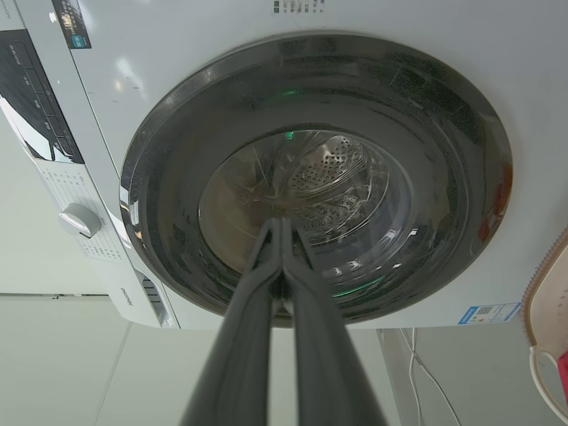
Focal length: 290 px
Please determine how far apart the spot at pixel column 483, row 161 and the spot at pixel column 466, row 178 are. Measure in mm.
The distance is about 26mm.
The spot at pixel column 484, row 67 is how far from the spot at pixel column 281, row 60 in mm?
Straight line: 223mm.
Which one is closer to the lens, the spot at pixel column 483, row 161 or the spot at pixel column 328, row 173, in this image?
The spot at pixel column 483, row 161, it seems.
